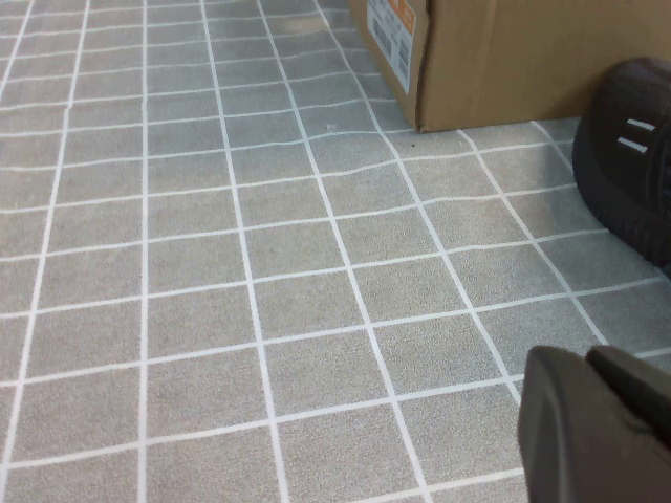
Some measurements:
Query: I want to know how far the orange-and-white label at (393,33) is from the camera. No need to be exact.
Result: 41 cm.
Query: Compare the depth of the spot at (61,249) and the spot at (93,145); which is closer to the camera?
Result: The spot at (61,249).
Query: The spot at (120,186): more than 16 cm from the lens or not? (yes/no)
Result: Yes.
Query: Could you estimate how far the spot at (322,60) is from the camera? No need to be exact.
Result: 47 cm.
Query: What's the camera depth reading for the spot at (557,336)? No need to be exact.
Result: 28 cm.
